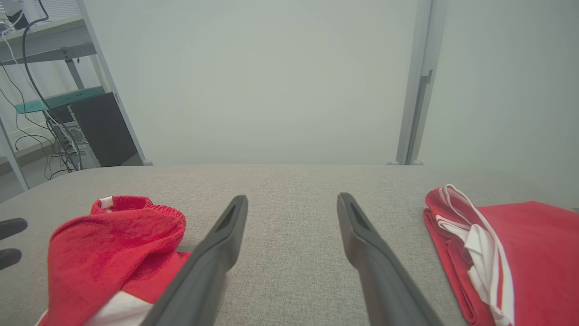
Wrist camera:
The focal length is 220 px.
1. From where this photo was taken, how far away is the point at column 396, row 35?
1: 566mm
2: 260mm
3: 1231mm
1: 566mm
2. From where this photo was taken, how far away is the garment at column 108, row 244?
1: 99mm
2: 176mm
2: 176mm
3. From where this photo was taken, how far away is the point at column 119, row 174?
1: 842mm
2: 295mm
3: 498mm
3: 498mm
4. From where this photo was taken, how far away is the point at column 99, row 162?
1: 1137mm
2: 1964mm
1: 1137mm
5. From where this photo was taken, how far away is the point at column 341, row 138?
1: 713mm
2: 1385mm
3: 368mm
1: 713mm
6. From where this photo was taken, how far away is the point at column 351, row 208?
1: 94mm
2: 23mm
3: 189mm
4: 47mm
1: 94mm
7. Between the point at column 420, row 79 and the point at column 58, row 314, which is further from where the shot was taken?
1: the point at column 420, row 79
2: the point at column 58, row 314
1: the point at column 420, row 79
